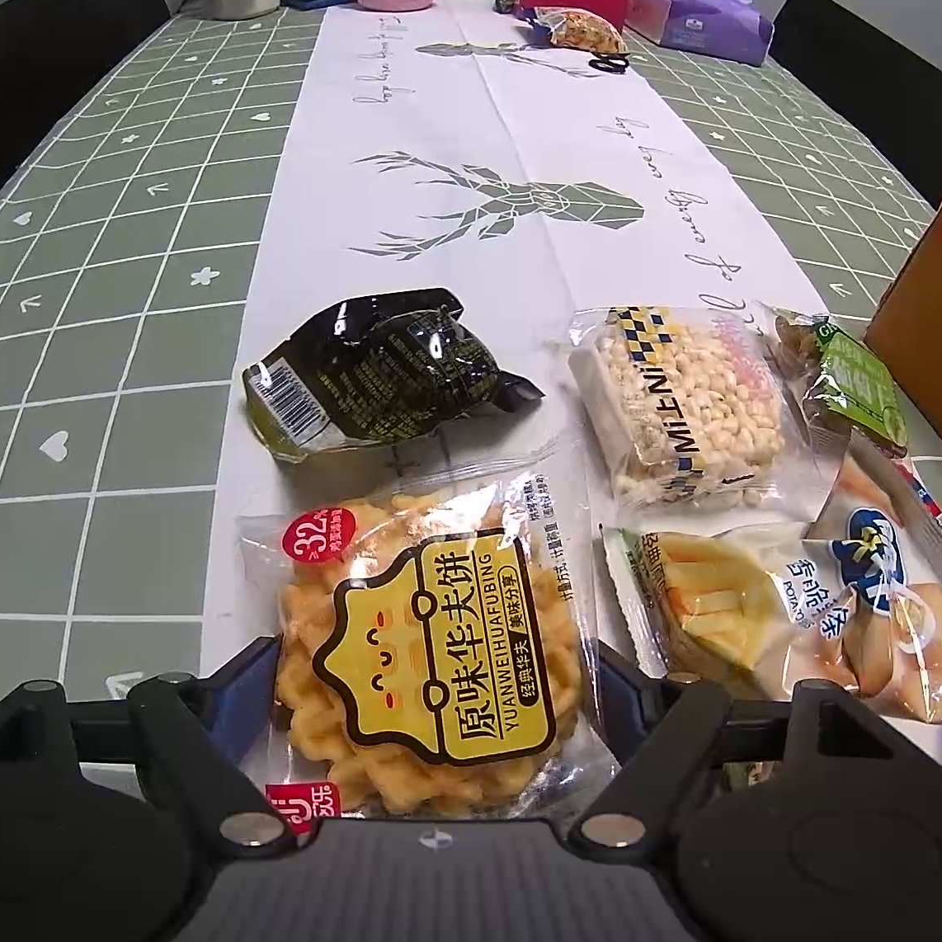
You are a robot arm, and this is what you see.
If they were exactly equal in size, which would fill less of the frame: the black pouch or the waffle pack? the black pouch
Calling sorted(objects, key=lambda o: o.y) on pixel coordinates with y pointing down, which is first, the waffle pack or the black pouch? the black pouch
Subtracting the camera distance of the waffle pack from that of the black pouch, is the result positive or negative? positive
